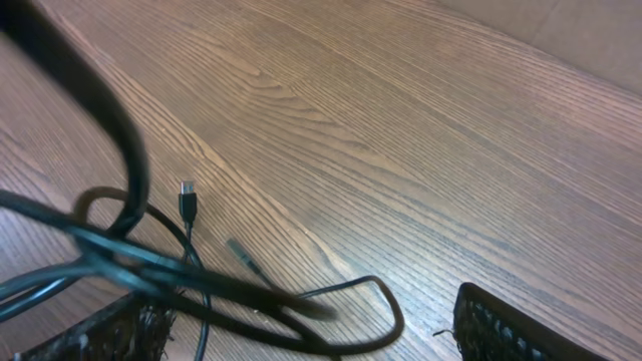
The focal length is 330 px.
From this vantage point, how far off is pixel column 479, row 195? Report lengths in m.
0.348
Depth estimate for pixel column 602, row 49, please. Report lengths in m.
0.377
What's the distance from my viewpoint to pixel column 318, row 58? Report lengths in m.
0.447
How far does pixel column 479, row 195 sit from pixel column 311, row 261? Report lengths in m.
0.193
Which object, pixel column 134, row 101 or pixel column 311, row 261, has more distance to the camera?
pixel column 134, row 101
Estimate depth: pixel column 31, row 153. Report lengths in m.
0.422
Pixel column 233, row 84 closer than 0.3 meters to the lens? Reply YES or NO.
NO
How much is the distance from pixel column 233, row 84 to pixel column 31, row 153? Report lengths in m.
0.278
